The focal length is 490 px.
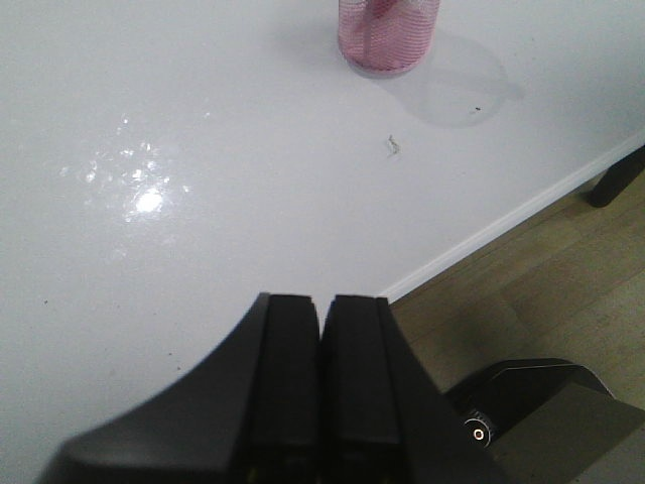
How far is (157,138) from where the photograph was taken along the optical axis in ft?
1.302

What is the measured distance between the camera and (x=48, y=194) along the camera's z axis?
381mm

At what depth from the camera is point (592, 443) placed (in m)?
0.694

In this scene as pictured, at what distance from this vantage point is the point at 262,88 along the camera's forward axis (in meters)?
0.412

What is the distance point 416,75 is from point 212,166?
0.184 metres

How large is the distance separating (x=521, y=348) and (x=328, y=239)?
867mm

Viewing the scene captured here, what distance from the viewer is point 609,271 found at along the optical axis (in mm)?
1126

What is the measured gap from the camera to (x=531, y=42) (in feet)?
1.376

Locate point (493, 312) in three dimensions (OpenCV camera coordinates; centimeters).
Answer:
(37.7, 20.5, 110.1)

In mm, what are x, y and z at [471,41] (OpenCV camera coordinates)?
(126, -151, 422)

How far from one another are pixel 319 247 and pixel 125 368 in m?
0.153

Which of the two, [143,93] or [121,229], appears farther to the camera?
[143,93]

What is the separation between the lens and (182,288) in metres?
0.349

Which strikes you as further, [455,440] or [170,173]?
[170,173]

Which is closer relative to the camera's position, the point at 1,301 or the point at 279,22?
the point at 1,301

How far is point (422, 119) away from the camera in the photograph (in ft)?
1.295

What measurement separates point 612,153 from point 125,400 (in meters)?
0.389

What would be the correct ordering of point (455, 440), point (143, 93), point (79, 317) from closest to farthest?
point (455, 440), point (79, 317), point (143, 93)

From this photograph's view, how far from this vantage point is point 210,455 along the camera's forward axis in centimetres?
6.2

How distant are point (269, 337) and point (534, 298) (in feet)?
3.706

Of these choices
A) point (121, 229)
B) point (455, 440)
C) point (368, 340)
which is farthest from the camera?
point (121, 229)

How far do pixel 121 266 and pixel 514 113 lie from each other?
1.054 ft

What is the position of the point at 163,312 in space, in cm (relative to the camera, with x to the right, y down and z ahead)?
(-11.0, 6.4, 34.3)
